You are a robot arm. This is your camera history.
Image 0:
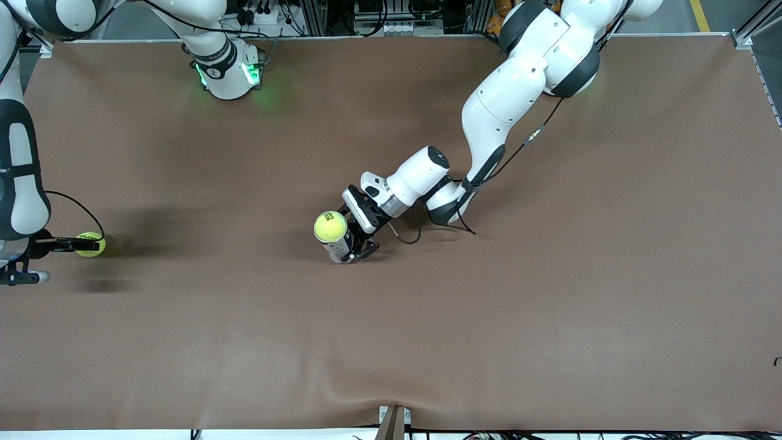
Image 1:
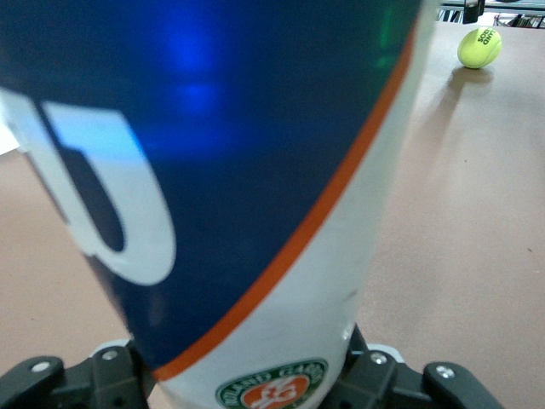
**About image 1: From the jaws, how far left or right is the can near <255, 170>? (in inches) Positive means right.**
0.3

